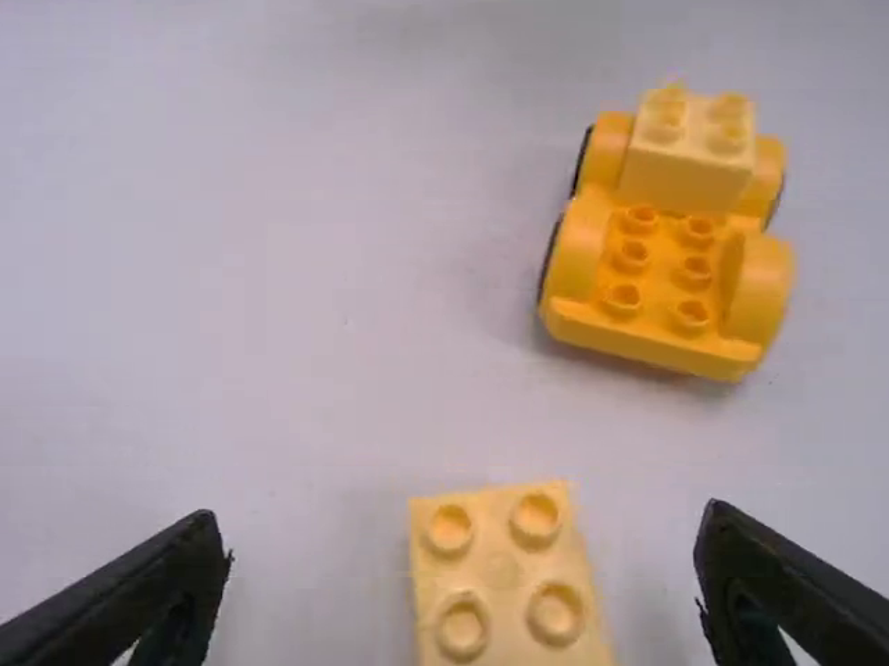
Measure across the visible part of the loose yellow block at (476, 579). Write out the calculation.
Actual size ≈ 3.2 cm
Edge pixels: (412, 583), (591, 572)
Apparent size = √((591 − 412)² + (583 − 572)²) = 179 px
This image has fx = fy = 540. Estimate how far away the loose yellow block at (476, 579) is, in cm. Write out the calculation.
Depth = focal length × actual size ÷ apparent size = 540 × 3.2 ÷ 179 = 9.7 cm
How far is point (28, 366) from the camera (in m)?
0.150
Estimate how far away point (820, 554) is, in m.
0.119
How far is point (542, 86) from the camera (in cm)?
24.1
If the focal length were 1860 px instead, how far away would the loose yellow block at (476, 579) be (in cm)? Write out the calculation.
Depth = focal length × actual size ÷ apparent size = 1860 × 3.2 ÷ 179 = 33.3 cm
